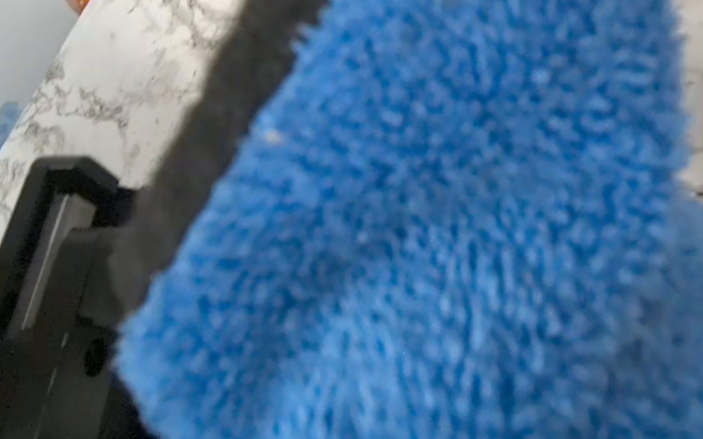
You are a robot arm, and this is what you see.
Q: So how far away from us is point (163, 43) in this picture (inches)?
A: 18.8 in
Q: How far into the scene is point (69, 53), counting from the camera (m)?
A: 0.574 m
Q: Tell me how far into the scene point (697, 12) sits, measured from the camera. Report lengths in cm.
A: 22.3 cm
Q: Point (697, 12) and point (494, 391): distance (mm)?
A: 235 mm
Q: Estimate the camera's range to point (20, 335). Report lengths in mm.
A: 156 mm
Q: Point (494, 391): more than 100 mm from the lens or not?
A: no
